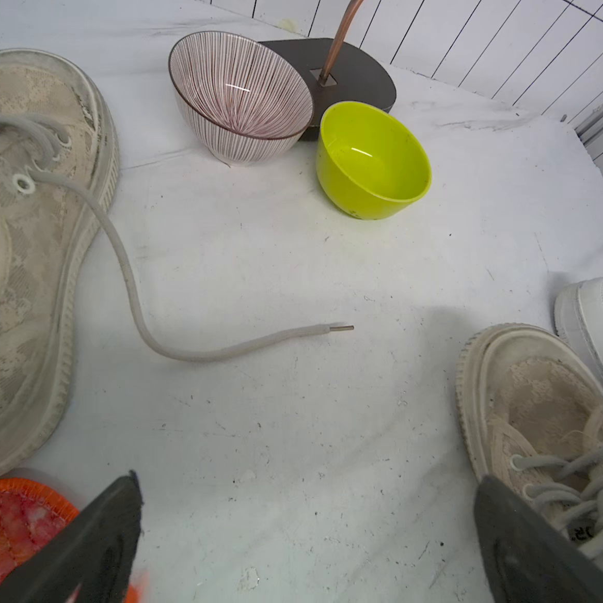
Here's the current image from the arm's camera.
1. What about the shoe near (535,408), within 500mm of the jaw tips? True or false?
true
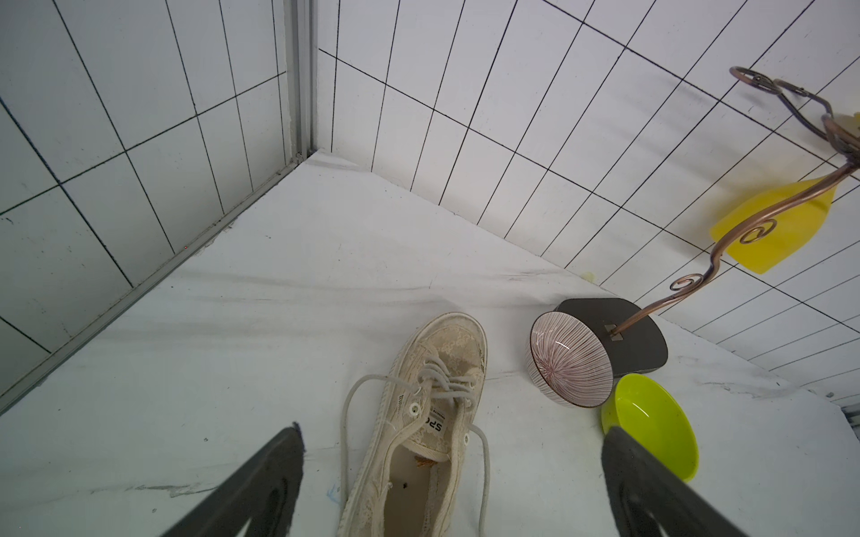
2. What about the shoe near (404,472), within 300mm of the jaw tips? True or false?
true
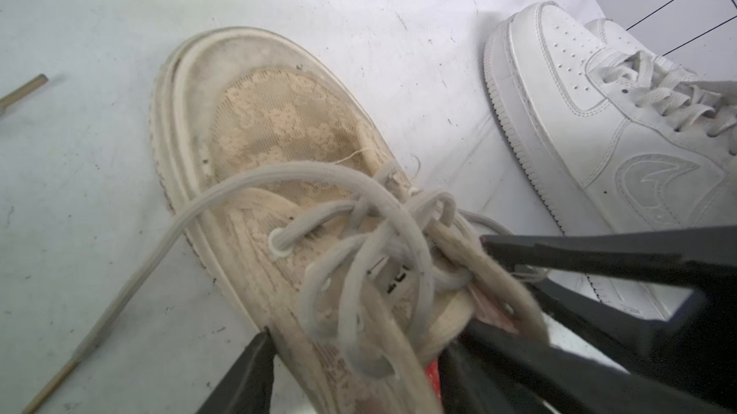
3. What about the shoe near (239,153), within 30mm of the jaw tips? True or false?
false
